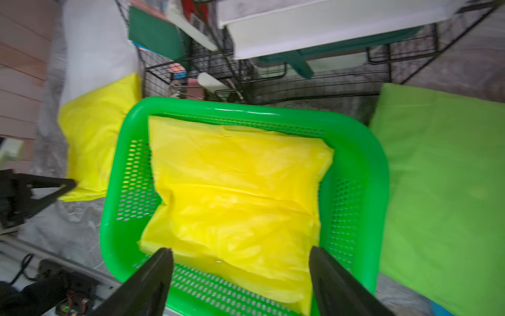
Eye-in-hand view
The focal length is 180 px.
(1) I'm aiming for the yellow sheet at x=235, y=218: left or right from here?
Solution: left
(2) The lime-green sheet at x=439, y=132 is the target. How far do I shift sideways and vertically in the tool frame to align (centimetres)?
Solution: 22.3 cm to the right, 2.0 cm up
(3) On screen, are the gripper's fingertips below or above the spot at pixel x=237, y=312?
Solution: above
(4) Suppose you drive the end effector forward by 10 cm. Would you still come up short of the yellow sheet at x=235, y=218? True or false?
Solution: true
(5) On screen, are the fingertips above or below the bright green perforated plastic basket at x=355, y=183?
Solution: below
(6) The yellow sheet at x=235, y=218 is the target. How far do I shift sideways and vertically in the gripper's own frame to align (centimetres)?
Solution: 1.5 cm to the left, 10.9 cm down
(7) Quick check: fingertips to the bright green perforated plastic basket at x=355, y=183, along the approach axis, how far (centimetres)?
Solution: 11.4 cm
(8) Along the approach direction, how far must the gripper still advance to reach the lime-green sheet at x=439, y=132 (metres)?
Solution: 0.133 m
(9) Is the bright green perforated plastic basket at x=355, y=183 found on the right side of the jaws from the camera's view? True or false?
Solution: true
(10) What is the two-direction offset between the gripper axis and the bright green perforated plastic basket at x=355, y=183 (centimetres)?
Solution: 13.1 cm to the right, 3.4 cm down
